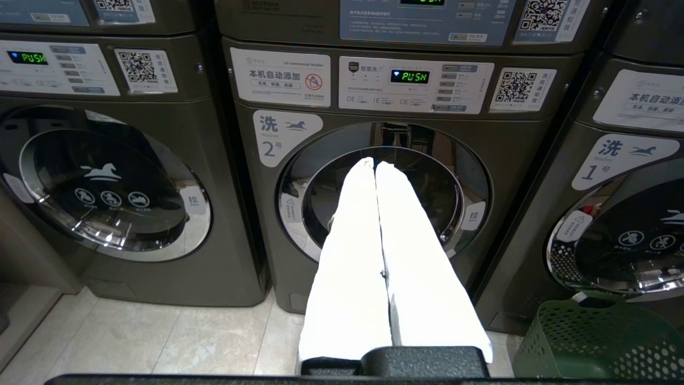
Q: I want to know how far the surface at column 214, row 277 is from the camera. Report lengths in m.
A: Estimated at 1.180 meters.
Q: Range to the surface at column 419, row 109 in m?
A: I'd say 0.693 meters.
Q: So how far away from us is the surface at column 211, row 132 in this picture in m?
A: Close to 0.802 meters.
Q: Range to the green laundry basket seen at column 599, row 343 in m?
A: That's 1.145 meters.
